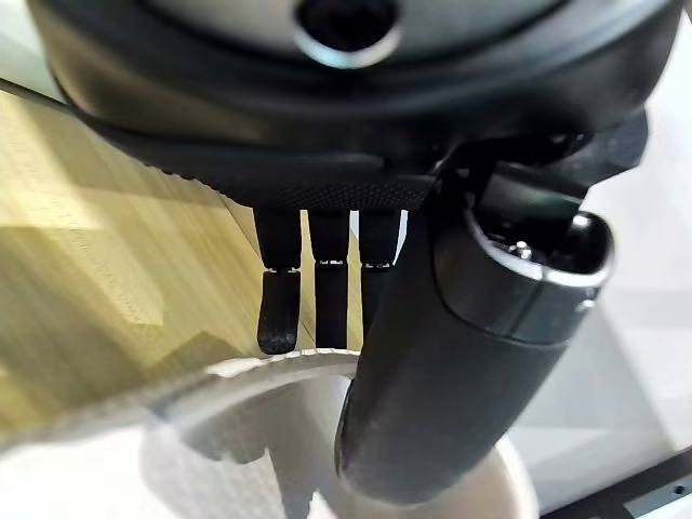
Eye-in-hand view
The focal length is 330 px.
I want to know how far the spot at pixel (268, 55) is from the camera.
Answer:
4.5 centimetres.
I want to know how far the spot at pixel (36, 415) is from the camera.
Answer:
10.2 centimetres.
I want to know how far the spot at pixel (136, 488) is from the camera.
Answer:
12.9 centimetres.
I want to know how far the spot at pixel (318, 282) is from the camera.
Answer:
14.9 centimetres.
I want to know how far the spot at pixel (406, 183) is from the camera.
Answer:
6.4 centimetres.
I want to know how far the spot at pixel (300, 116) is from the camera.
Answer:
5.0 centimetres.
